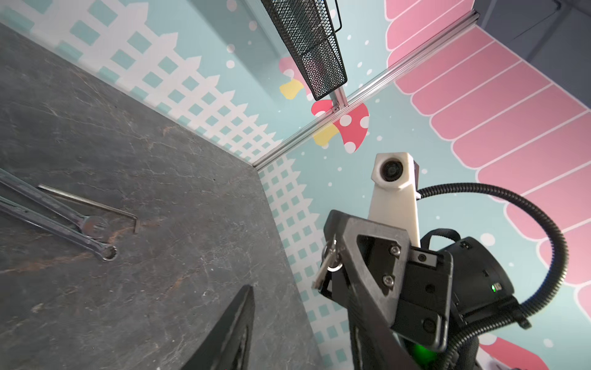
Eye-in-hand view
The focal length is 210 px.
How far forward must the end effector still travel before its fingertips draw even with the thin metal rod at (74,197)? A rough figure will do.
~17 centimetres
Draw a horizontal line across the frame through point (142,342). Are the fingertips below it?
no
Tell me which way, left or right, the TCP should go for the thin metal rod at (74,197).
left
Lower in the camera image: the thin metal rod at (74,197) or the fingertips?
the fingertips
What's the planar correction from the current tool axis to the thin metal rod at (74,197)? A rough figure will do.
left: 29 centimetres; down: 5 centimetres
